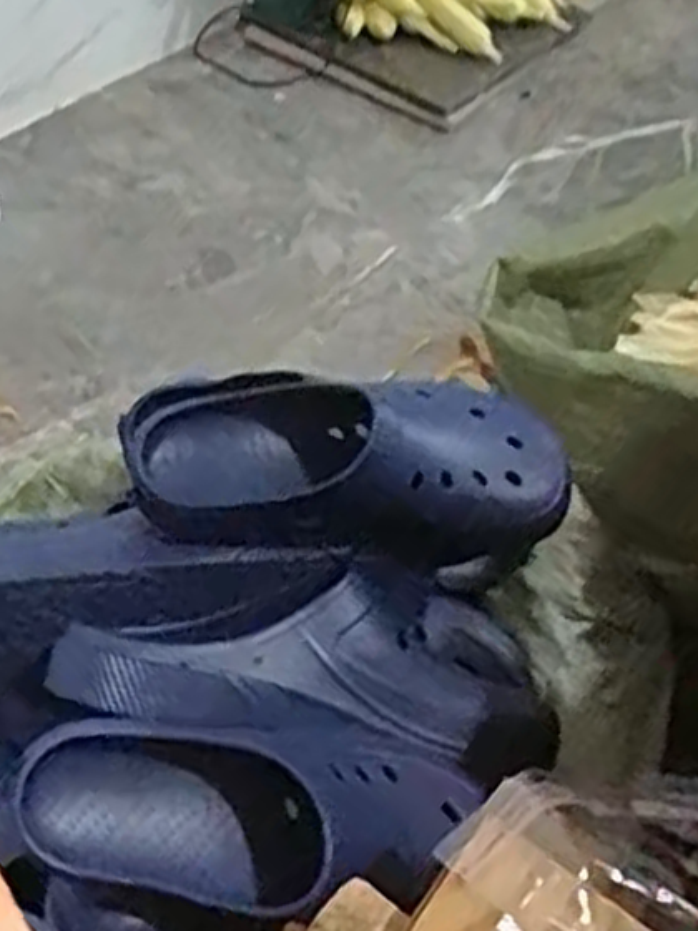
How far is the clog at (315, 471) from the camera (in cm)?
73.6
